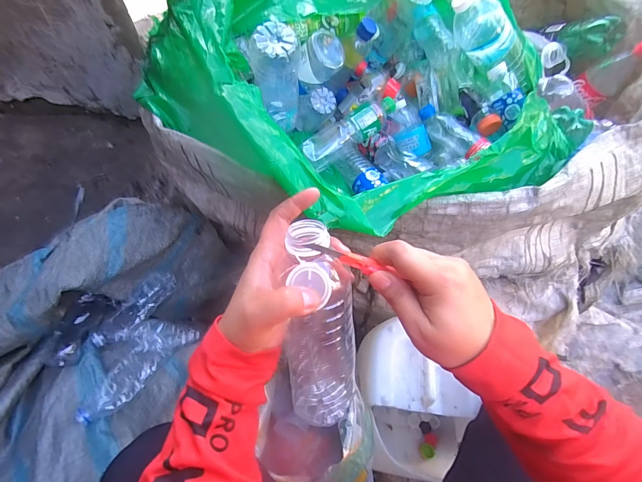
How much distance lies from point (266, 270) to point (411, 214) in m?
0.260

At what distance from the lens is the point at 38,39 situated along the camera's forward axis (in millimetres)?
1083

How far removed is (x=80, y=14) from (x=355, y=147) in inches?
39.34

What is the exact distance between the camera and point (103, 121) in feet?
4.531

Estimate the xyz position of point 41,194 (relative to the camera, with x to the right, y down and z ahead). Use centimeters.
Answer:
(-99.9, -16.7, 122.2)

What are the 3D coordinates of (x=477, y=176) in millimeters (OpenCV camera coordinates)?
(205, -85, 449)

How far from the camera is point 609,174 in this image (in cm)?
47.6

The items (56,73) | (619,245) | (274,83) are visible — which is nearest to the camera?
(274,83)

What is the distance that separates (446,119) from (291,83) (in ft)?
0.929

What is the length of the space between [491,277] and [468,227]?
0.281m

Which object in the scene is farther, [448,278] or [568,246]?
[568,246]

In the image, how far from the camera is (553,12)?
863 millimetres

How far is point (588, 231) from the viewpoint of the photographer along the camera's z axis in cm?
67.1

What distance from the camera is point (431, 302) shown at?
23.6 cm

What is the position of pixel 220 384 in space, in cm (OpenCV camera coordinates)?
(-7.1, 10.1, 24.0)

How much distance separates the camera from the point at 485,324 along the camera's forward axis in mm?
239

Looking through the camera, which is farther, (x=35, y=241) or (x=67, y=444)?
(x=35, y=241)

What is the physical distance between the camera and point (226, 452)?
24.2cm

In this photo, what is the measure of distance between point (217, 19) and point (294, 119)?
0.215 meters

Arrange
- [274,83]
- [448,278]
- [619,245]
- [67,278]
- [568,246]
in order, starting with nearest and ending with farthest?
[448,278] → [274,83] → [67,278] → [568,246] → [619,245]

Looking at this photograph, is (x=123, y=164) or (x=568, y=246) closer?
(x=568, y=246)

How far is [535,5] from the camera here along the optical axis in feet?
2.895

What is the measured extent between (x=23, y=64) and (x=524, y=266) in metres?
1.628
